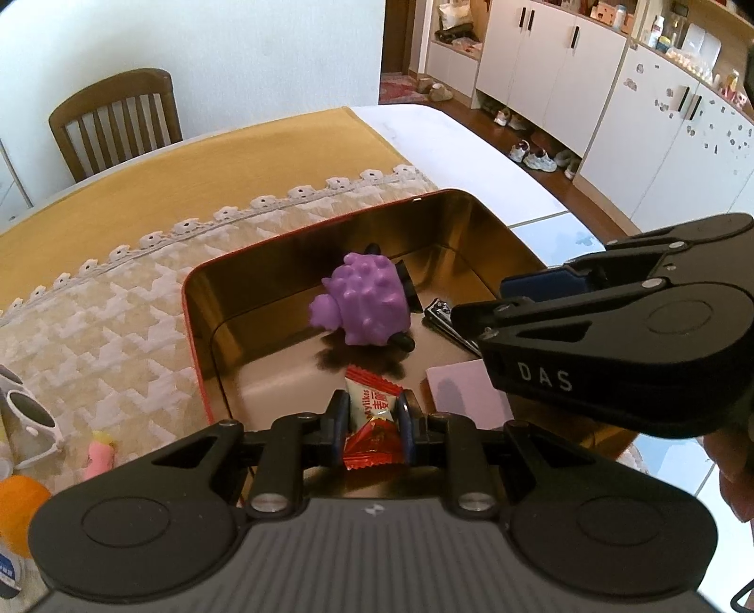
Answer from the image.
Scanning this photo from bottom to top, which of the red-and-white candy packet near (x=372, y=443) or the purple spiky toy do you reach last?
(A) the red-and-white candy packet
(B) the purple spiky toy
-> (B)
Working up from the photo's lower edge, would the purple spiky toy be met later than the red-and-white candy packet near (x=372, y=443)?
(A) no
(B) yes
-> (B)
